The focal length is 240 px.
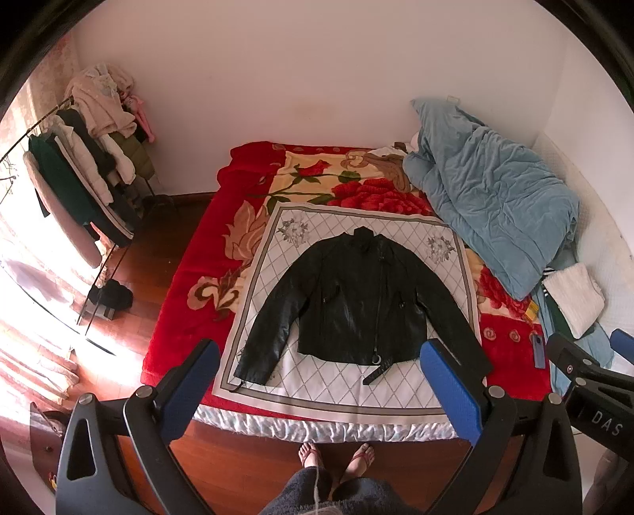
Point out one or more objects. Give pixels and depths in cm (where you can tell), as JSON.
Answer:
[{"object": "clothes rack", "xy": [79, 166]}, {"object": "white diamond-patterned cloth", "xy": [341, 380], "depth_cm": 63.9}, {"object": "black leather jacket", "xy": [357, 301], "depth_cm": 78.7}, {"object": "blue duvet", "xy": [495, 198], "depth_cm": 85.8}, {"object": "red floral blanket", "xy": [186, 277], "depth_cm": 83.5}]

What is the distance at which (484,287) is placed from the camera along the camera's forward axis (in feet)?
2.703

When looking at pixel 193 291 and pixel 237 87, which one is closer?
pixel 193 291

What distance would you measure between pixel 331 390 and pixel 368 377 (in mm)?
113

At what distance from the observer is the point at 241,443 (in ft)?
2.832

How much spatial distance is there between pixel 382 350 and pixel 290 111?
52.84 inches

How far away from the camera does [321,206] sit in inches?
42.28

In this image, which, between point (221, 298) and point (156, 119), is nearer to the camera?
point (221, 298)

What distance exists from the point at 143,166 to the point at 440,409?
1.964 metres

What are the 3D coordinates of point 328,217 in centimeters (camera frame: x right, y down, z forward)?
(3.8, -21.1, 103.4)

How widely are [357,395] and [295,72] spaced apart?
1.507 meters

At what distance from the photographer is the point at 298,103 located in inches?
46.10

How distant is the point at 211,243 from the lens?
3.064 ft

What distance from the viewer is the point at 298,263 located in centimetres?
88.7

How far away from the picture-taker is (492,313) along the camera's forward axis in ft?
2.473

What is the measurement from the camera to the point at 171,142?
1.355 metres

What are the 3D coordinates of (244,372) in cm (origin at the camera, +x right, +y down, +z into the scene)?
(-22.2, 31.4, 64.4)

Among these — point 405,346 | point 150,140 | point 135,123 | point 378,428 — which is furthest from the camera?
point 150,140
